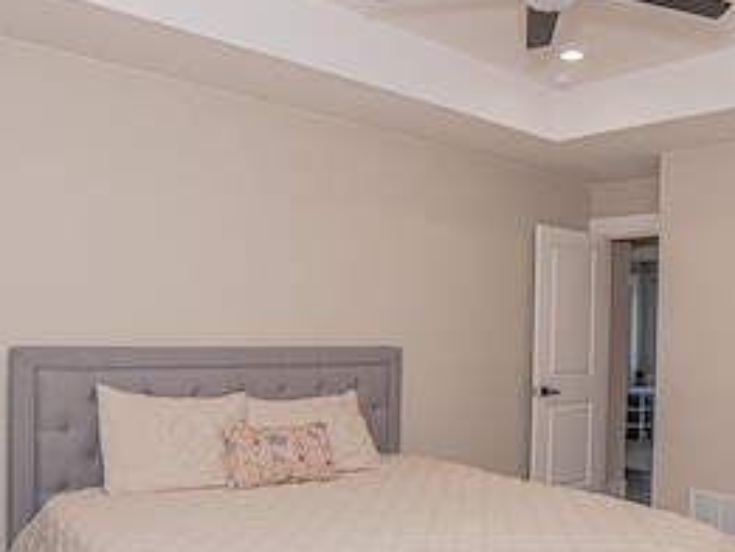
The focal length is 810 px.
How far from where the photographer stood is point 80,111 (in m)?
3.59

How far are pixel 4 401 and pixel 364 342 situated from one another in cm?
180

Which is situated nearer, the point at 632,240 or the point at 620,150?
the point at 620,150

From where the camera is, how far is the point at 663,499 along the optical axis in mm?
4653

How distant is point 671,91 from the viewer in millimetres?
4043

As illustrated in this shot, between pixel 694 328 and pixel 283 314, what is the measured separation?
7.84 ft

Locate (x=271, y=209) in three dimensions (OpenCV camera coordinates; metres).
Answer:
(-0.45, -0.32, 4.15)

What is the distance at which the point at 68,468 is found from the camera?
3449mm

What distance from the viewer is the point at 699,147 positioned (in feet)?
15.1

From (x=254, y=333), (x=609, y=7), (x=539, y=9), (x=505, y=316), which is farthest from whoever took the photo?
(x=505, y=316)

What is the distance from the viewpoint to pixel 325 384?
167 inches

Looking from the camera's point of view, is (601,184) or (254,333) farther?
(601,184)

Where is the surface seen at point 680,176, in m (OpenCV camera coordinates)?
(1.90, -0.60, 4.71)

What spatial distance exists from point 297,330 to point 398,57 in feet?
4.76

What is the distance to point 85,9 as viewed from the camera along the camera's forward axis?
305 cm

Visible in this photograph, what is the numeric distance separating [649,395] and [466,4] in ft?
19.1

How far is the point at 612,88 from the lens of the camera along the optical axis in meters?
4.34

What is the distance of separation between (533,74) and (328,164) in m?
1.22

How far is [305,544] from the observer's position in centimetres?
253

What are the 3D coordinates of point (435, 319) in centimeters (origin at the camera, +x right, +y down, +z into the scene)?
(42, 27, 480)

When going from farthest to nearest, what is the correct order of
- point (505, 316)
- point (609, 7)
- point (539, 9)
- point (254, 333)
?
point (505, 316)
point (254, 333)
point (609, 7)
point (539, 9)

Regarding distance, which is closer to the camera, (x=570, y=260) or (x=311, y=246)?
(x=311, y=246)

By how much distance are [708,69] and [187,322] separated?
281 cm
